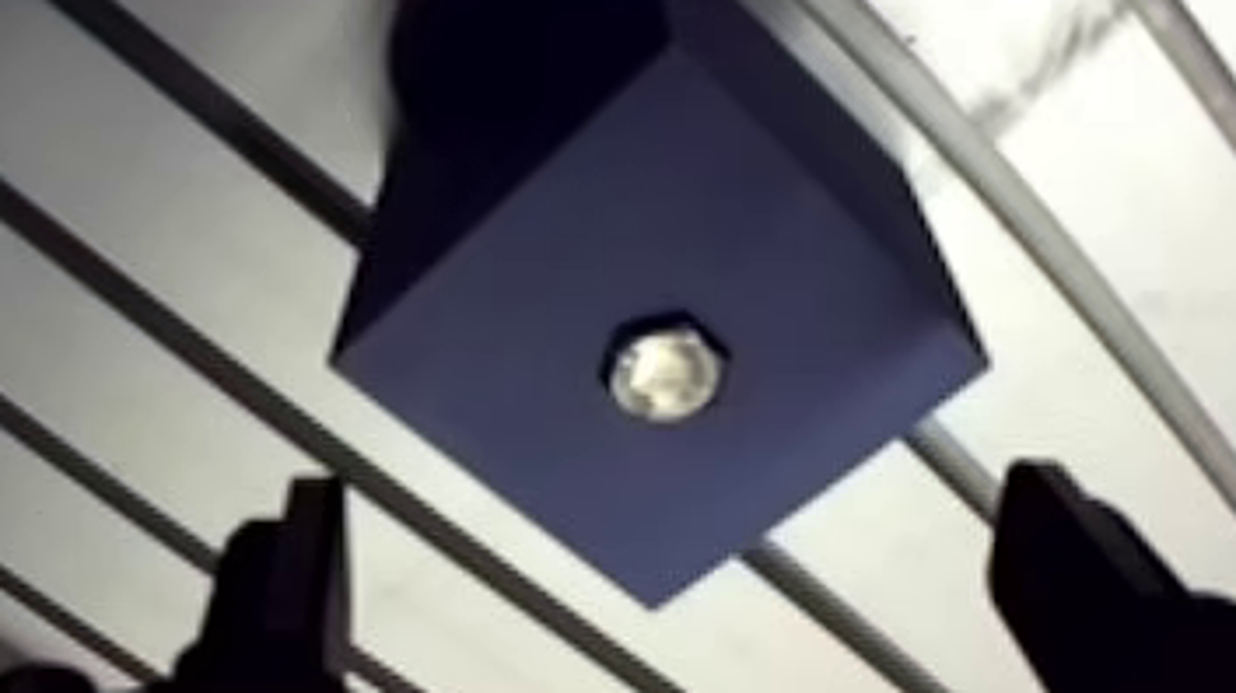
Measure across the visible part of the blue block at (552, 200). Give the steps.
Real size ≈ 11.0 cm
Endpoints: (395, 39), (827, 483)
Apparent size = √((827 - 395)² + (483 - 39)²) = 619 px
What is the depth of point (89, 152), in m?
0.27
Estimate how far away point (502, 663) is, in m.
0.34
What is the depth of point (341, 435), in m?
0.31
